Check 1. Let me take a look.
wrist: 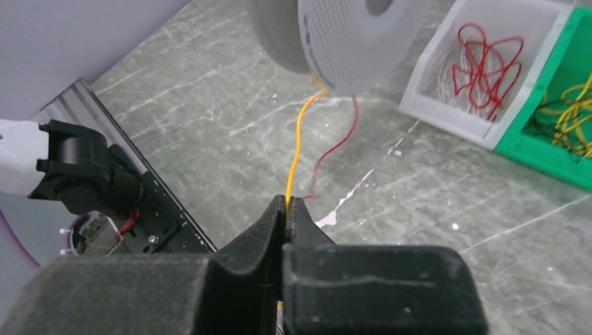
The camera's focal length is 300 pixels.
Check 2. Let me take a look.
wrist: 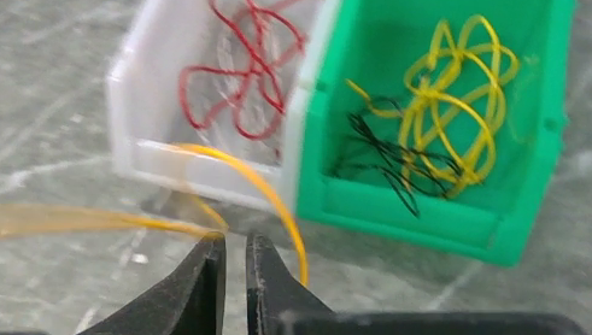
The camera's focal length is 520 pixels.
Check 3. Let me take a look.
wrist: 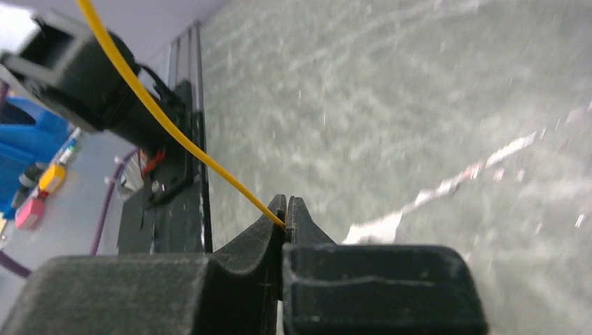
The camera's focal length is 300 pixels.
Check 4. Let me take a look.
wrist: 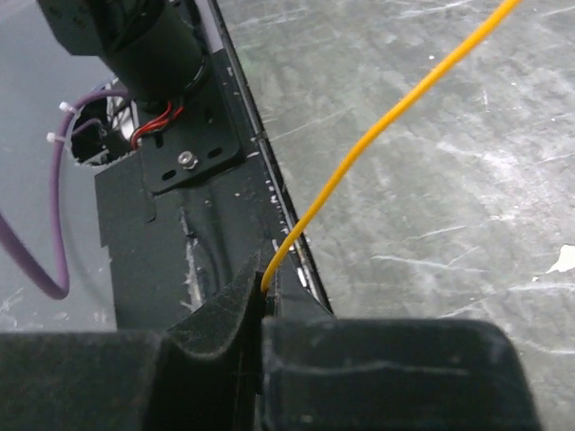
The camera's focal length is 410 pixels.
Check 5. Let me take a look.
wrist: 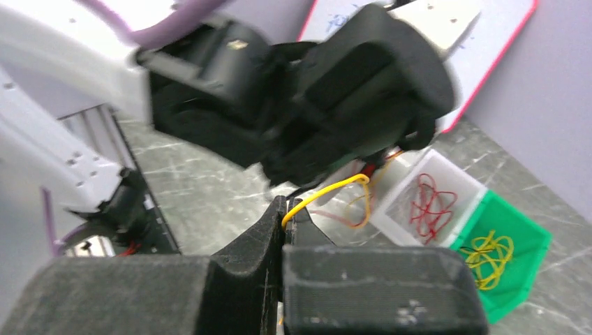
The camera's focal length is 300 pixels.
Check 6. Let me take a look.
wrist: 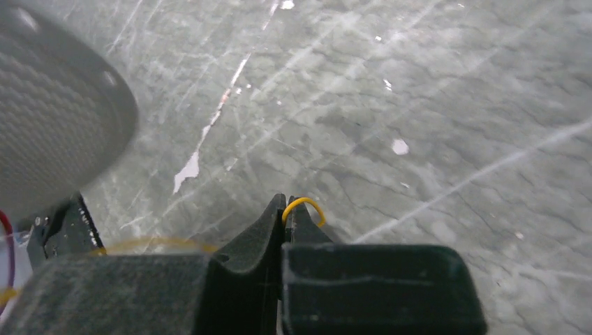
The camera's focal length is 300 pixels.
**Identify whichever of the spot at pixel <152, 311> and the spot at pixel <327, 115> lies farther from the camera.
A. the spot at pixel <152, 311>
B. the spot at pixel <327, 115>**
B.

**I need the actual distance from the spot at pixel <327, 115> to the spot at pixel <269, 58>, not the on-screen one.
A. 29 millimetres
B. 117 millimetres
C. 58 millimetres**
C.

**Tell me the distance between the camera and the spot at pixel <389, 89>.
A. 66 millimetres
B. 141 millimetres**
B.

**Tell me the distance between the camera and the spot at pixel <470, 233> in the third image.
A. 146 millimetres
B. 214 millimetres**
A.

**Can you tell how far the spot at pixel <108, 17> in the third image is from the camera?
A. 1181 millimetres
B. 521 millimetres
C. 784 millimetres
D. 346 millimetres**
B.

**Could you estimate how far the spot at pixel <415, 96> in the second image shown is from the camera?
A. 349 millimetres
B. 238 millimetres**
A.

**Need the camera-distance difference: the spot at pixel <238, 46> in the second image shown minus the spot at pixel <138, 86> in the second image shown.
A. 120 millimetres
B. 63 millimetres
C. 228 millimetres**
B.

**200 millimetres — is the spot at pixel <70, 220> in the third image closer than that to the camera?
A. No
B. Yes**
A.

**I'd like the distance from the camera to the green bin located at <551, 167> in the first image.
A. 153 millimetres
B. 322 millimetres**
B.

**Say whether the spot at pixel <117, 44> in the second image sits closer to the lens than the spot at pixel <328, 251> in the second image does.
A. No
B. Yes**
A.

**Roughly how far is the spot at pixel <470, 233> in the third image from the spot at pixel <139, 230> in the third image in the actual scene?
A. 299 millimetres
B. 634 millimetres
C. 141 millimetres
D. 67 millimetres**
A.

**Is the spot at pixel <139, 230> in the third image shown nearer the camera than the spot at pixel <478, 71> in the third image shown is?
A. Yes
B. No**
B.

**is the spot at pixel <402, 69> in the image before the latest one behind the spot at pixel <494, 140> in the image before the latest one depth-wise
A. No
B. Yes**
A.

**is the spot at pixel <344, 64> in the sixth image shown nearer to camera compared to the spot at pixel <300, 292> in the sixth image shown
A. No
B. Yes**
A.

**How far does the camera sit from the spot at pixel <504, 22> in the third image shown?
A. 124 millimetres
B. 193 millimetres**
B.

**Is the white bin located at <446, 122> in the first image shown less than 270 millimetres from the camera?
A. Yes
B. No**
B.

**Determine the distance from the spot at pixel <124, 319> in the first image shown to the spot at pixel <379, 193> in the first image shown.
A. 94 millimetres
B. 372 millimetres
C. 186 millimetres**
B.

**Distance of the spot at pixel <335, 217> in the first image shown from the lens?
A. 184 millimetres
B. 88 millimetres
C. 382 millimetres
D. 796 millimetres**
C.

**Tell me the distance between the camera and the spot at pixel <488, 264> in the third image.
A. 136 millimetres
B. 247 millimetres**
A.

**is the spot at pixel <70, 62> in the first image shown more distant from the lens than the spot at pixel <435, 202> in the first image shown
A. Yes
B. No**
A.

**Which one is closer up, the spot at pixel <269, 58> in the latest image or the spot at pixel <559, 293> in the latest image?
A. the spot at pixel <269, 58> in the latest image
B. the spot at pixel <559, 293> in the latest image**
B.

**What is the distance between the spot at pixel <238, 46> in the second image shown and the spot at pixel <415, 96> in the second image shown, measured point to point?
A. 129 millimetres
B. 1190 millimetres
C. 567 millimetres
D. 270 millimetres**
A.

